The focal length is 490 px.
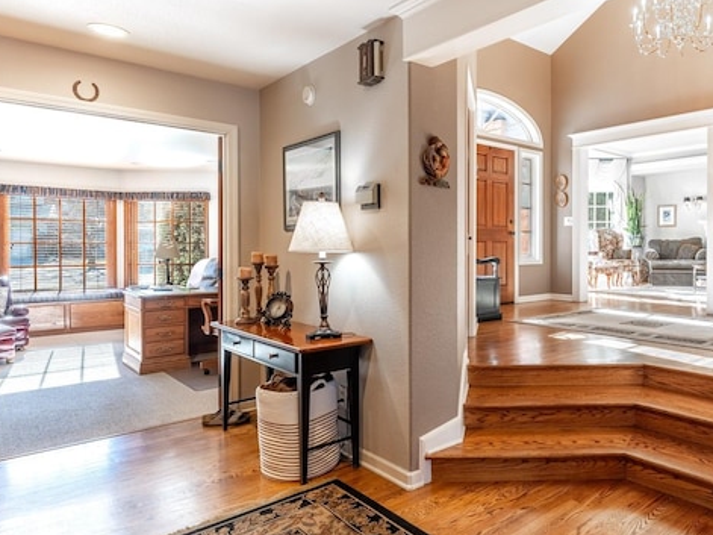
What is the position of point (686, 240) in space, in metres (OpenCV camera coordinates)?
(7.25, -0.61, 10.55)

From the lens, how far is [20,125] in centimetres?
528

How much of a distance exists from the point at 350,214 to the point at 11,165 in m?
6.90

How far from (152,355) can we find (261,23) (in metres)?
3.64

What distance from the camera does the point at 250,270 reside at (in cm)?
348

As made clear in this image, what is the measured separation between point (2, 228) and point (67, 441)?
557 centimetres

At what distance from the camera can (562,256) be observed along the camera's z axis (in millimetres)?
6671

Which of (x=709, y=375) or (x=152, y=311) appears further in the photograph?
(x=152, y=311)

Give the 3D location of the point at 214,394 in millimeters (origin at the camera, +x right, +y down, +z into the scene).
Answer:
(-1251, 1118, 4360)

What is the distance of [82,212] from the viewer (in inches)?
319

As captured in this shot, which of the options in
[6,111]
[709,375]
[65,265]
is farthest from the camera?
[65,265]

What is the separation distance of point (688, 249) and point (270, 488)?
1060 centimetres

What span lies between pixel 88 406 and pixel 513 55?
6089 millimetres

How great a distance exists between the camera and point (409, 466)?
2.63 meters

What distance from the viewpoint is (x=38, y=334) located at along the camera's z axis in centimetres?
715

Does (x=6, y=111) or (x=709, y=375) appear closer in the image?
(x=709, y=375)

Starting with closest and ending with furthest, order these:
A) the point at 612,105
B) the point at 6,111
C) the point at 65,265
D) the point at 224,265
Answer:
the point at 224,265
the point at 6,111
the point at 612,105
the point at 65,265

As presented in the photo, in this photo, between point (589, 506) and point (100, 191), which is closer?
point (589, 506)

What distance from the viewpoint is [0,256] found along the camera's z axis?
24.2 ft

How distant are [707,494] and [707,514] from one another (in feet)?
0.29

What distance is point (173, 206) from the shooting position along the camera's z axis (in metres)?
8.38

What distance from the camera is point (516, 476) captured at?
2.67 m

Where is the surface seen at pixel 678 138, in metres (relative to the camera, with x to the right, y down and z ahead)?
(5.71, -2.28, 8.46)
